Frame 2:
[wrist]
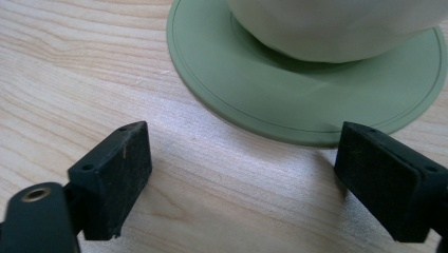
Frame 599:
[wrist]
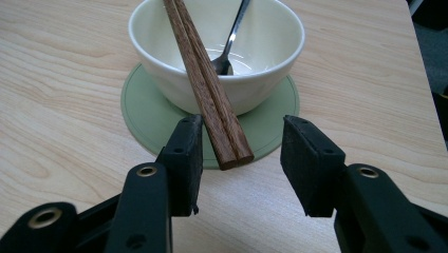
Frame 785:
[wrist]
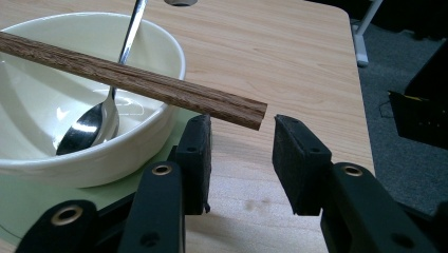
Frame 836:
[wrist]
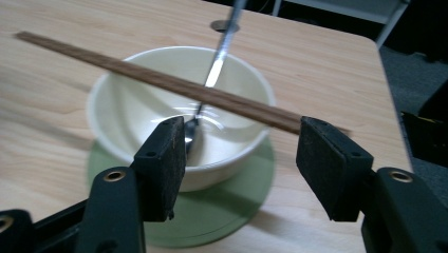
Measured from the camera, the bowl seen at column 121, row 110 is 173mm away.
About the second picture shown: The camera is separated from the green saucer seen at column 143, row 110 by 191mm.
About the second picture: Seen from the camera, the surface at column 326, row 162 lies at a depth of 71mm.
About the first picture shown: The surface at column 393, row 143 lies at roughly 69mm from the camera.
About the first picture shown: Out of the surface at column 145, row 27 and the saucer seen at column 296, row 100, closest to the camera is the saucer seen at column 296, row 100.
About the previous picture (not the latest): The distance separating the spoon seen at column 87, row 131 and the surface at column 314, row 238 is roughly 157mm.
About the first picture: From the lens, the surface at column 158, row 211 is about 92mm away.
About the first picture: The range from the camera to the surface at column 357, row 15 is 70mm.
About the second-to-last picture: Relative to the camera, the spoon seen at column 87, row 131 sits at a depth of 142mm.
